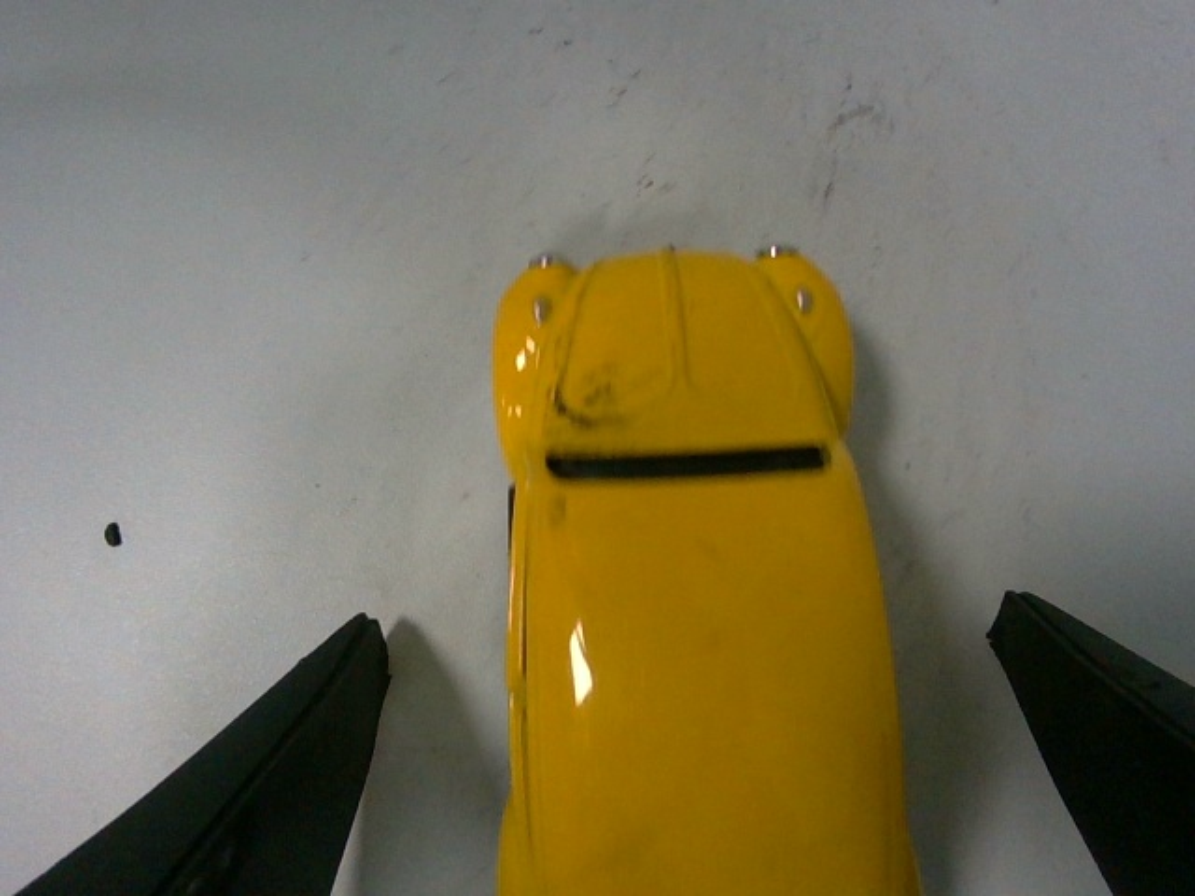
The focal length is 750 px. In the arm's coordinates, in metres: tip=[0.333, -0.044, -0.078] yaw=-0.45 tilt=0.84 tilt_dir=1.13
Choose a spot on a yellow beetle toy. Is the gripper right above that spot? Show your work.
Yellow beetle toy: pixel (695, 618)
Where the gripper would land: (656, 623)
Error right in the picture: about 0.002 m
Error up in the picture: about -0.002 m
Picture right, in the arm's axes = (cos(yaw), sin(yaw)) = (cos(-0.45), sin(-0.45)) = (0.900, -0.435)
Picture up, in the arm's axes = (-sin(yaw), cos(yaw)) = (0.435, 0.900)
Move = error right * picture right + error up * picture up = 0.002 * (0.900, -0.435) + (-0.002) * (0.435, 0.900) = (0.001, -0.003) m
Goal = tip + move = (0.333, -0.044) + (0.001, -0.003) = (0.334, -0.047) m
Length of the move = sqrt(0.001^2 + (-0.003)^2) = 0.003 m
Lined up (within 0.02 m)? 0.003 < 0.02, so yes
